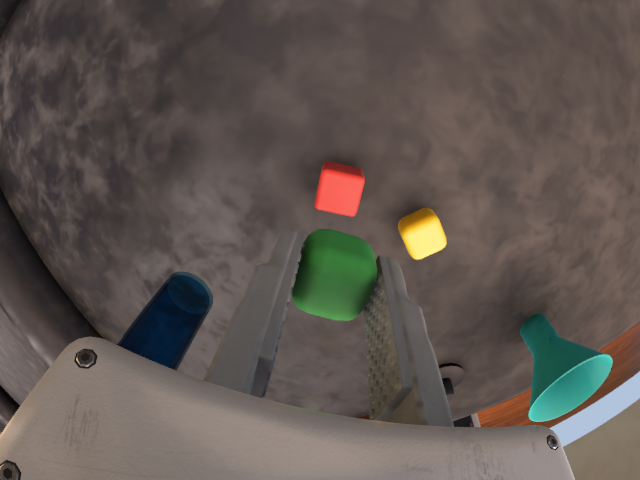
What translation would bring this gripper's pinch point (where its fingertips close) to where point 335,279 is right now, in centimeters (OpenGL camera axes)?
(-0.2, -0.9, 3.4)

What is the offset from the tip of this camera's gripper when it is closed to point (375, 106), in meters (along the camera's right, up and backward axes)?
(0.038, 0.114, -0.081)

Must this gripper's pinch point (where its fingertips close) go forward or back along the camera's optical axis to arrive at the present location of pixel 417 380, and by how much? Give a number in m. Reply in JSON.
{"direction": "back", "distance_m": 0.076}

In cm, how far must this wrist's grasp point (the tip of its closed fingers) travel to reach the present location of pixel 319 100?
14.5

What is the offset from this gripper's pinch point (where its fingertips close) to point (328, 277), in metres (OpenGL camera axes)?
(-0.004, -0.009, 0.034)

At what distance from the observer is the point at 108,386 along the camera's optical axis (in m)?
0.03

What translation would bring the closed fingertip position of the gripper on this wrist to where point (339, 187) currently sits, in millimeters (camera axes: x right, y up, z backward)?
(7, 45, -79)

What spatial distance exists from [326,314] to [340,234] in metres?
0.03

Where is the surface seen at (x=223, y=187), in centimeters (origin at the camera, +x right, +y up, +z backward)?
(-9.0, 4.9, -26.7)

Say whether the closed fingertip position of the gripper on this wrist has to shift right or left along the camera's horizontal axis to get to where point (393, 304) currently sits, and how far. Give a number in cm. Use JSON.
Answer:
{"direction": "right", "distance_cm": 1.7}

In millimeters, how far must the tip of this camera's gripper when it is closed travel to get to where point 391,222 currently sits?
140

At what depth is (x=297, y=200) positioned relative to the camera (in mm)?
268

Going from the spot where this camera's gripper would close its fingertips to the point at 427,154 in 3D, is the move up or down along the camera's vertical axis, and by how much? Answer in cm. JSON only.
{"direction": "up", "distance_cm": 7.9}

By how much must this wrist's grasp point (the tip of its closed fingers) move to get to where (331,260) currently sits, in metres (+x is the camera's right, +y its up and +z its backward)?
(-0.003, -0.002, 0.034)

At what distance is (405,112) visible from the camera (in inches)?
8.92

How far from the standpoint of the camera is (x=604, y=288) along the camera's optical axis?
11.28 inches

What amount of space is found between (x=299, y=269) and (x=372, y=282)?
0.095 feet

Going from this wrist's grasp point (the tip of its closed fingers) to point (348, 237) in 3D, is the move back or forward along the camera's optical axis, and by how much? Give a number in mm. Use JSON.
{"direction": "back", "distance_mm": 19}

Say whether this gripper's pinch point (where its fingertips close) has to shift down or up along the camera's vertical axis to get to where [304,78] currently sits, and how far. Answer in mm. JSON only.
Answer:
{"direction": "up", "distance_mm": 136}

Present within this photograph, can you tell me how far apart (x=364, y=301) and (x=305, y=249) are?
32 millimetres
